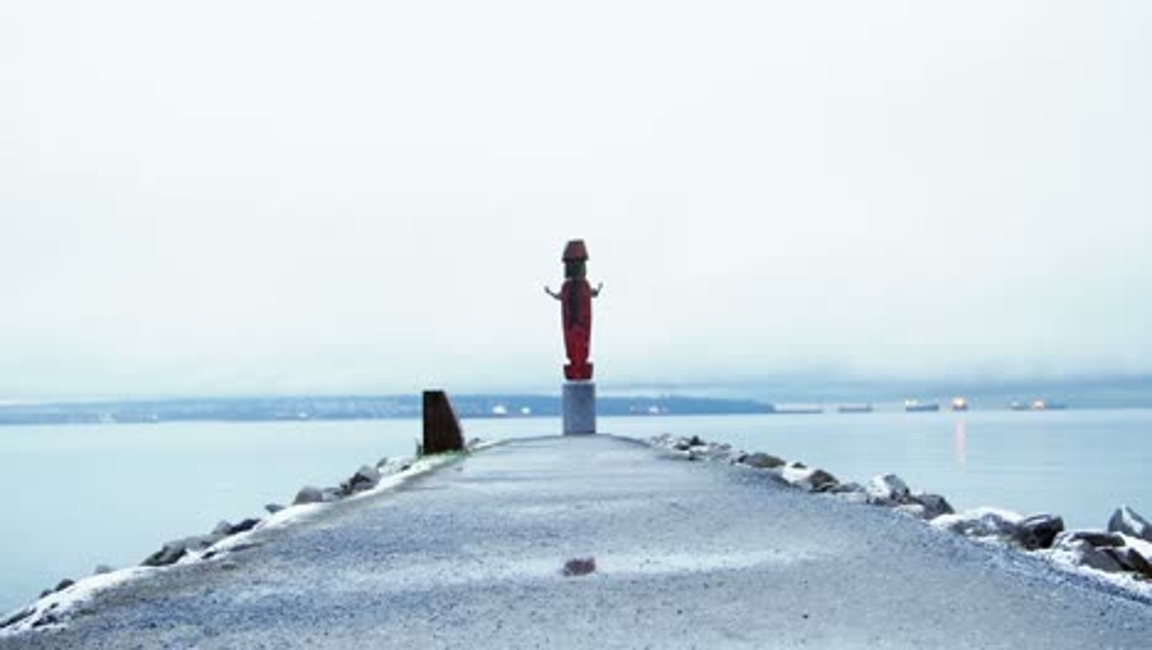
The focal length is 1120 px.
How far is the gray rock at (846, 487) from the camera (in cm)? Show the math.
Opposite edges: (826, 490), (864, 488)
Actual span ~ 35.8 cm
Span in pixels = sqrt((864 - 826)**2 + (490 - 488)**2) = 38 px
Distance from the camera = focal length * actual span / span in pixels = 1120 * 35.8 / 38 = 1055.2 cm
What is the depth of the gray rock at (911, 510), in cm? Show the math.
Opposite edges: (892, 508), (929, 516)
Actual span ~ 31.6 cm
Span in pixels = sqrt((929 - 892)**2 + (516 - 508)**2) = 38 px
Distance from the camera = focal length * actual span / span in pixels = 1120 * 31.6 / 38 = 931.4 cm
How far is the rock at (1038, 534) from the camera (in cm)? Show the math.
Opposite edges: (1016, 526), (1065, 526)
Actual span ~ 34.1 cm
Span in pixels = 1065 - 1016 = 49 px
Distance from the camera = focal length * actual span / span in pixels = 1120 * 34.1 / 49 = 779.4 cm
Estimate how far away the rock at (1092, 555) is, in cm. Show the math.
Opposite edges: (1053, 547), (1120, 562)
Actual span ~ 38.8 cm
Span in pixels = sqrt((1120 - 1053)**2 + (562 - 547)**2) = 69 px
Distance from the camera = focal length * actual span / span in pixels = 1120 * 38.8 / 69 = 629.8 cm
